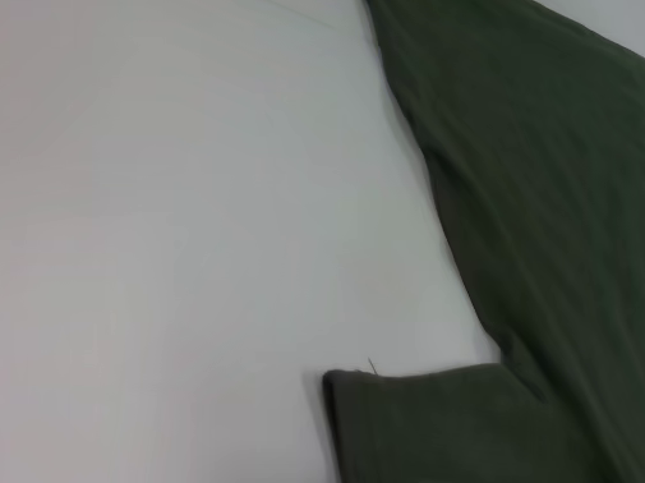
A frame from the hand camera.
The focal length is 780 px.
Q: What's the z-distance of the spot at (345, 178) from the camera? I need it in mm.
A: 348 mm
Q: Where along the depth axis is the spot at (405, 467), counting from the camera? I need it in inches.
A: 9.8 in
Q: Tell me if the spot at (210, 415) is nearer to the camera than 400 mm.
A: Yes
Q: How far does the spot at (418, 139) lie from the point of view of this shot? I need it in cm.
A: 40.3 cm
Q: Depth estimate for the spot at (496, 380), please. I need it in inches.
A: 11.9 in
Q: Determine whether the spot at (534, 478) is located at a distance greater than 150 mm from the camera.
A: Yes
